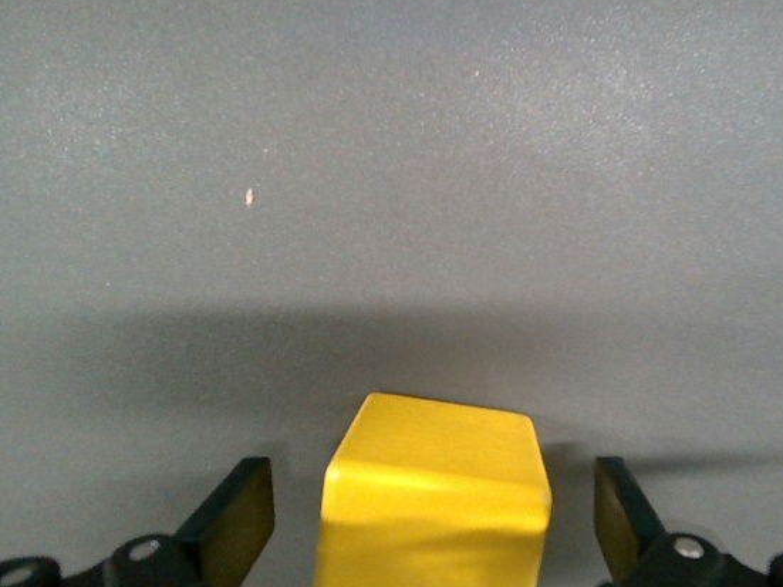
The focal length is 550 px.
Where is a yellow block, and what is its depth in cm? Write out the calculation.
Position in the image: (436, 499)
Edge pixels: (323, 504), (546, 528)
Size in the image = sqrt((546 - 323)**2 + (528 - 504)**2) = 224 px
True size ~ 4.6 cm
Depth = focal length * true size / size in the image = 550 * 4.6 / 224 = 11.3 cm
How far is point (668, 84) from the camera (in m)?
0.152
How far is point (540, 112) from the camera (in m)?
0.153
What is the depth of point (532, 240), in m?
0.157
